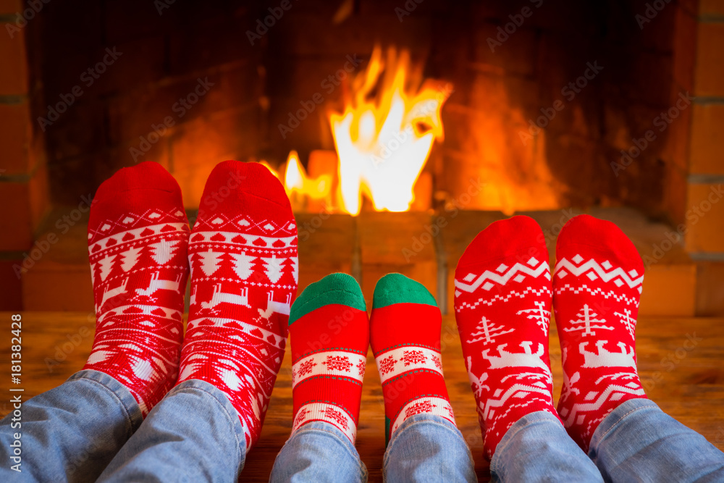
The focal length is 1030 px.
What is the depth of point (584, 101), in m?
1.442
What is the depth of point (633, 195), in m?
1.390
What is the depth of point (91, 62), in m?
1.341
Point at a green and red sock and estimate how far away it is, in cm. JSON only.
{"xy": [407, 350], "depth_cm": 101.2}
